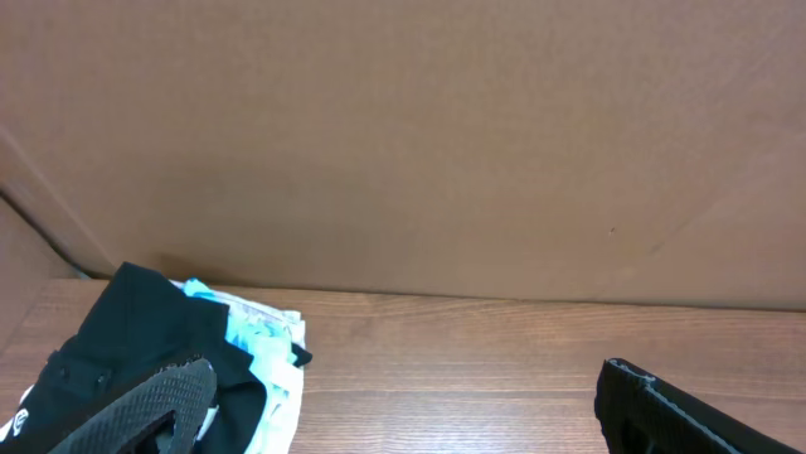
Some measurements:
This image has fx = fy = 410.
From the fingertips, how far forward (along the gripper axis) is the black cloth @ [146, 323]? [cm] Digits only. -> 27.8
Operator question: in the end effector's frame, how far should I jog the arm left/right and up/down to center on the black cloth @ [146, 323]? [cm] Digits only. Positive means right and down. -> [-28.0, 21.4]
